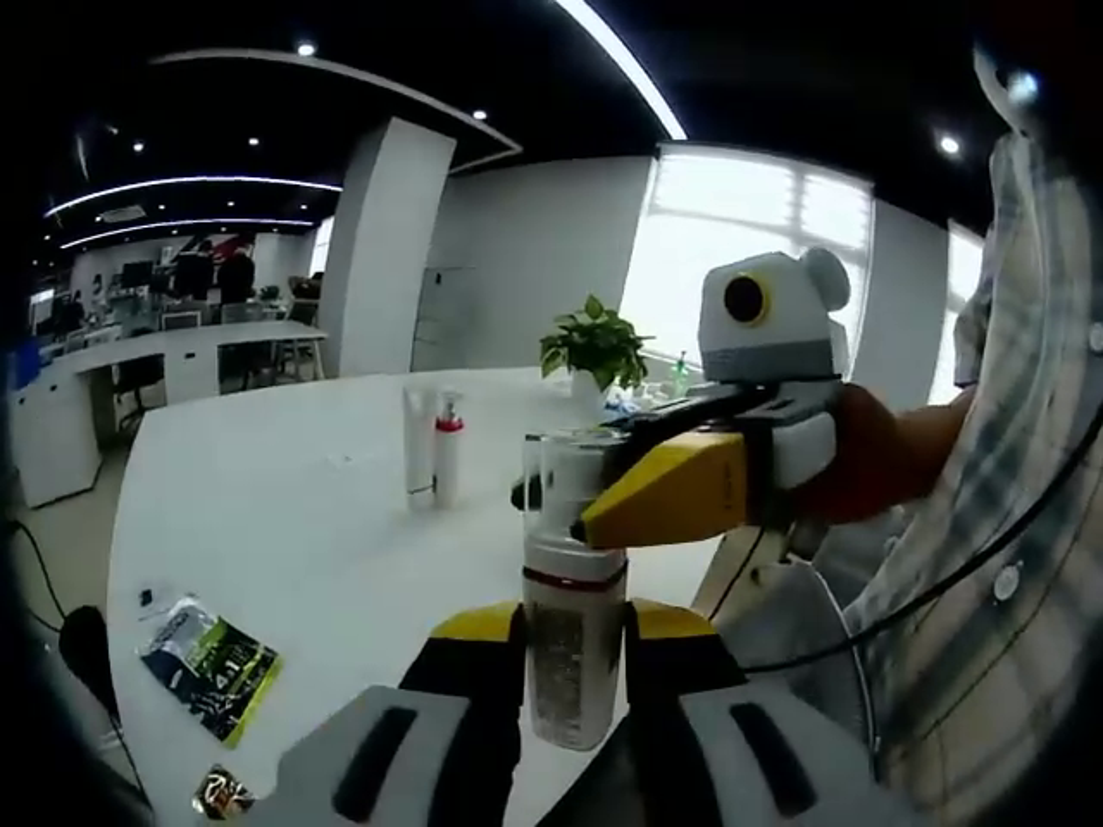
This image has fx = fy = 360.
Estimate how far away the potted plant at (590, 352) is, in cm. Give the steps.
Physical size ≈ 33.6 cm
Endpoints: (557, 328), (636, 385)
Size in pixels = √((636 - 557)² + (385 - 328)²) = 97 px
Distance from the camera = focal length · physical size / size in pixels = 360 · 33.6 / 97 = 124.7 cm
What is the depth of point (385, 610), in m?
0.305
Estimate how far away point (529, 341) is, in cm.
301.7
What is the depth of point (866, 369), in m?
1.803
